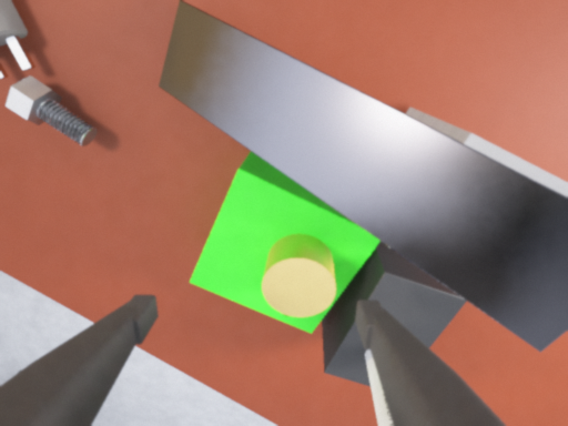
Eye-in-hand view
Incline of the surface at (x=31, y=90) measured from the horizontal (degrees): 60
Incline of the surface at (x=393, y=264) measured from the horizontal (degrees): 90
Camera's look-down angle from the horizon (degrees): 64
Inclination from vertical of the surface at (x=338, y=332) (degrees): 0
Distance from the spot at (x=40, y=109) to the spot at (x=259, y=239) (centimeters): 16.6
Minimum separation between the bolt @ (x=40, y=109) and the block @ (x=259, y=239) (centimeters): 10.3
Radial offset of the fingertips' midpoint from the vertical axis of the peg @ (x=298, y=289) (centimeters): 2.7
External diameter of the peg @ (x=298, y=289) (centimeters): 4.4
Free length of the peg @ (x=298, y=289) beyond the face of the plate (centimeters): 2.8
